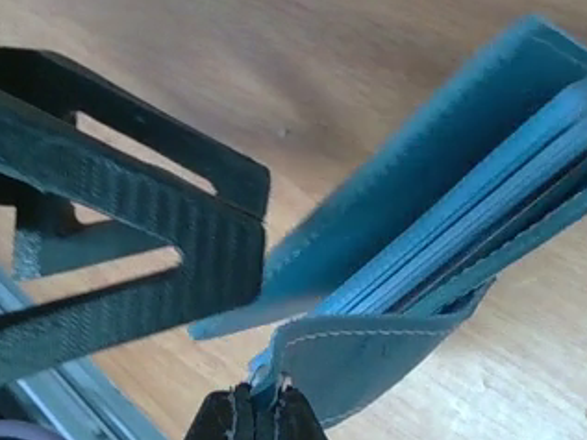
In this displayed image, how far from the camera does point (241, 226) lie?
0.411 feet

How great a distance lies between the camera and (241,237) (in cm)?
12.6

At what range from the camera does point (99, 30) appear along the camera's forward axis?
0.987 feet

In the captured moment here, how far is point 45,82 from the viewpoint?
19.6 centimetres

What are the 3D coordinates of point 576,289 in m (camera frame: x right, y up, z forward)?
(0.072, -0.017, 0.192)

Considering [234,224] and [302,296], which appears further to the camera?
[302,296]

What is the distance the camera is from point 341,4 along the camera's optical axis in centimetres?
23.1

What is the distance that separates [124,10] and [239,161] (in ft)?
0.42

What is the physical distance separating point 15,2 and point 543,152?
290mm

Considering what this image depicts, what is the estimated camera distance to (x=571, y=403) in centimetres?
19.4

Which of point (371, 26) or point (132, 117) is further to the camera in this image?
point (371, 26)

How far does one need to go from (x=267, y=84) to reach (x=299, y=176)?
0.114 ft

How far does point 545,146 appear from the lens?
4.91 inches

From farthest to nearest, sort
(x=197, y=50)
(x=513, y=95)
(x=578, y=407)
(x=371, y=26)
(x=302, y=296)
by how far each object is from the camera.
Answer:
(x=197, y=50), (x=371, y=26), (x=578, y=407), (x=302, y=296), (x=513, y=95)

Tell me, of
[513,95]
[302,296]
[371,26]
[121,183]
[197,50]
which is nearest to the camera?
[121,183]

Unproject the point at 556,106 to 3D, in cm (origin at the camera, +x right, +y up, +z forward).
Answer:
(4.5, 2.0, 12.6)

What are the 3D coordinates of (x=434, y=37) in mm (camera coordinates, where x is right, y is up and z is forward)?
(41, 54, 213)

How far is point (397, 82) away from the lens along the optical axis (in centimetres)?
22.0

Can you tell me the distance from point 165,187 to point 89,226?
0.10 m

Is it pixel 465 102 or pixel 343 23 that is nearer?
pixel 465 102

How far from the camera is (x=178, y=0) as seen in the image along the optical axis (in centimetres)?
27.4

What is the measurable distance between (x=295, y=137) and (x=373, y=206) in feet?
0.31

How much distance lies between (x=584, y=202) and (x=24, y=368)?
0.323 ft
